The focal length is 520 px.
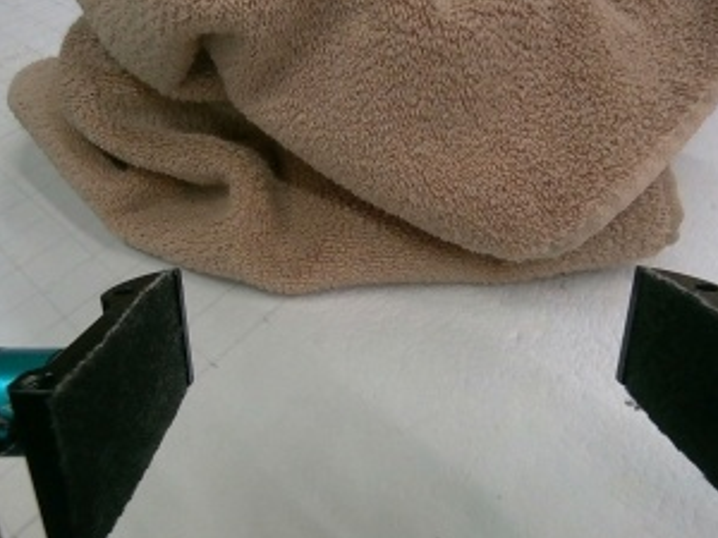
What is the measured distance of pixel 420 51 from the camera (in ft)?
0.497

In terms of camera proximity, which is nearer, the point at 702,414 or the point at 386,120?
the point at 702,414

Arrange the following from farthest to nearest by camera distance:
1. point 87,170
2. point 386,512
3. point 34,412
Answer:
point 87,170 > point 386,512 > point 34,412

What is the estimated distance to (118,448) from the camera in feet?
0.239

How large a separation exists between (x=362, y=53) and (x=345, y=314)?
3.35 inches

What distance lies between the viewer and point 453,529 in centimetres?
13.7

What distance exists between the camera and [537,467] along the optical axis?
0.146 m

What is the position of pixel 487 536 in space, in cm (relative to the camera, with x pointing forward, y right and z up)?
(13.5, 3.3, -7.0)

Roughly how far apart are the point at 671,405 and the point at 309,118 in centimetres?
12.3

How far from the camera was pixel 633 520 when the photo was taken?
136 millimetres

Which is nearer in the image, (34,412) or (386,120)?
(34,412)

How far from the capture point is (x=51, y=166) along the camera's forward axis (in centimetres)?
25.0

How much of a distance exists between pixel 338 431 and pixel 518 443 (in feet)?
0.172

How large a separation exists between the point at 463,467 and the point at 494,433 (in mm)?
14

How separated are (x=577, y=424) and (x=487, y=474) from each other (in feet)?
0.105

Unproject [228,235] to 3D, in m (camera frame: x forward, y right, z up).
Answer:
(0.190, -0.048, 0.012)

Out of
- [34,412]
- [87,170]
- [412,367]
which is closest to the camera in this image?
[34,412]

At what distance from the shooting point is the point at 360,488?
0.474 ft

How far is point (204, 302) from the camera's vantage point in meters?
0.191

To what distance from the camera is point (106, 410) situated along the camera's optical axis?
2.77 inches

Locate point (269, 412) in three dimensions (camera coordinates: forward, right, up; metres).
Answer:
(0.161, -0.028, -0.045)

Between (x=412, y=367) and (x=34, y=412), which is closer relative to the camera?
(x=34, y=412)

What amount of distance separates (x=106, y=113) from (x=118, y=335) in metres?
0.149
